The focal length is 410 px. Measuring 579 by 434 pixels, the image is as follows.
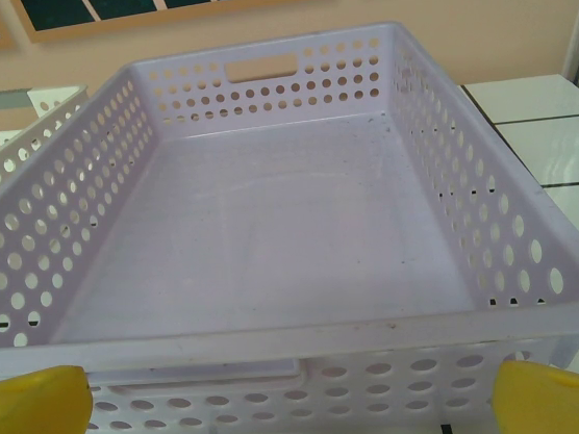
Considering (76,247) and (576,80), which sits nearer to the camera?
(76,247)

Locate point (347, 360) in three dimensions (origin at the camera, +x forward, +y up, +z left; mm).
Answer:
(132, -47, -19)

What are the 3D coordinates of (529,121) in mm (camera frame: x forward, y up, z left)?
(365, 84, -210)

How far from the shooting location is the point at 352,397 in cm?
15.0

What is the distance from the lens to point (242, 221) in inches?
11.68

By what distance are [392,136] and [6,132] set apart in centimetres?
36.1

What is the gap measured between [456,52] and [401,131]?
150mm

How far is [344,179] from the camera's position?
0.322 metres

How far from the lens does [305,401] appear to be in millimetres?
153

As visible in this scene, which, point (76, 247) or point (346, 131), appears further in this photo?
point (346, 131)

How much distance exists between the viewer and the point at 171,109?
406mm

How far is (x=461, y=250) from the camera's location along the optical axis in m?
0.227

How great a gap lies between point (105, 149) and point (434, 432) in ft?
0.961

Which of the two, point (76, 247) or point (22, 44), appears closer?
point (76, 247)

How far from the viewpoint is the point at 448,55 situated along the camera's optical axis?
441 mm

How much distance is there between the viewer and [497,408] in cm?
9.2

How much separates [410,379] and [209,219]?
199mm

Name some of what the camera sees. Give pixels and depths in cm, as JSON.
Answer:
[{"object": "lilac basket", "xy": [260, 74], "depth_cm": 39.3}]
